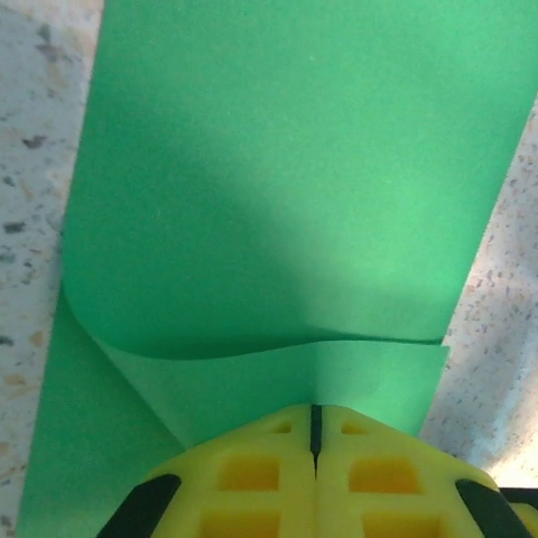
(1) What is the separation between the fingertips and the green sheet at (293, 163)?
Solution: Approximately 2.2 inches.
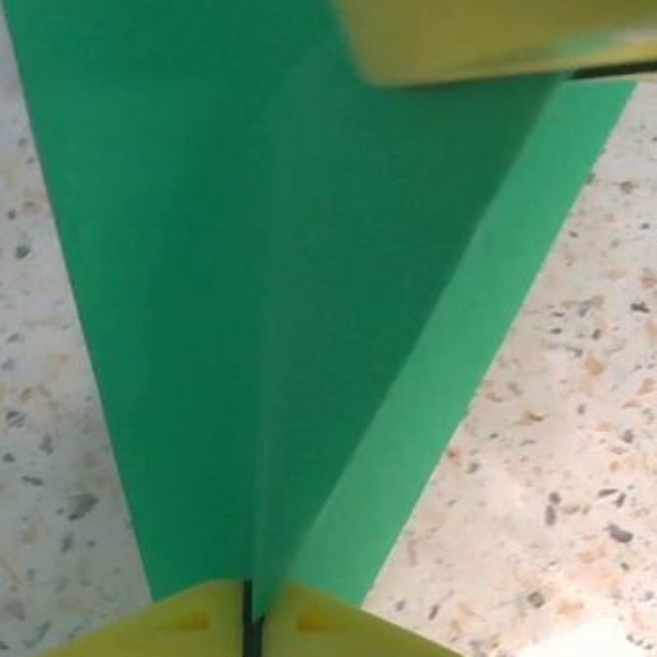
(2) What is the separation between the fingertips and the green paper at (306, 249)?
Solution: Approximately 2.0 inches.
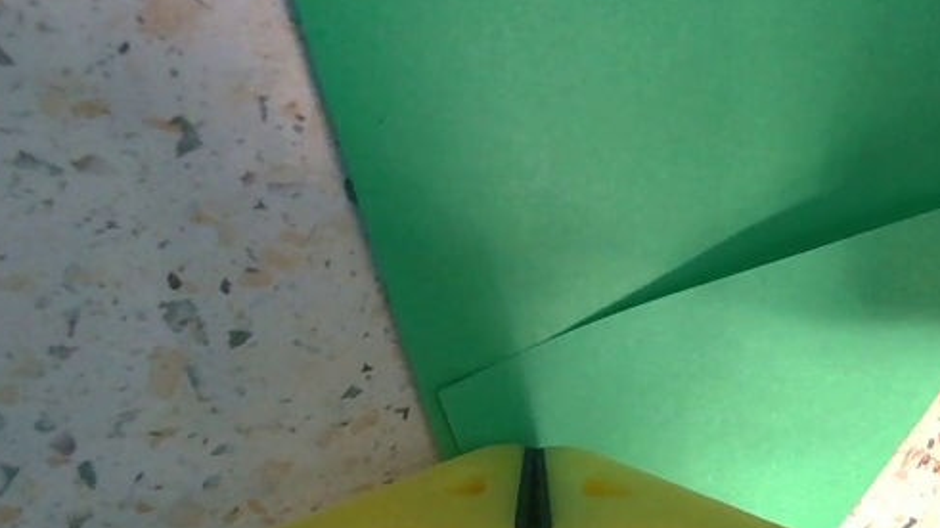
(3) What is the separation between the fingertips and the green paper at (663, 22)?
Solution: Approximately 2.3 inches.
